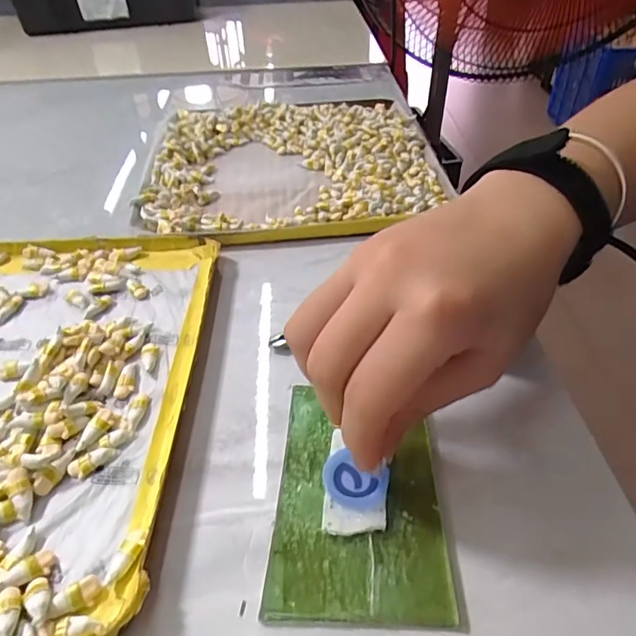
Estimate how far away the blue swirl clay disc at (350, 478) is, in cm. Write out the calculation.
Edge pixels: (322, 477), (389, 477)
Physical size ≈ 2.8 cm
Size in the image = 389 - 322 = 67 px
Focal length ≈ 510 px
Distance from the camera = focal length · physical size / size in the image = 510 · 2.8 / 67 = 21.3 cm
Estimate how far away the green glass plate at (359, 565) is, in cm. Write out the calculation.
Edge pixels: (309, 386), (309, 621)
Physical size ≈ 9.9 cm
Size in the image = 621 - 386 = 235 px
Distance from the camera = focal length · physical size / size in the image = 510 · 9.9 / 235 = 21.5 cm
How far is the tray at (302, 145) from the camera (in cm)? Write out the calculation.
Edge pixels: (132, 200), (440, 173)
Physical size ≈ 26.4 cm
Size in the image = √((440 - 132)² + (200 - 173)²) = 309 px
Distance from the camera = focal length · physical size / size in the image = 510 · 26.4 / 309 = 43.6 cm
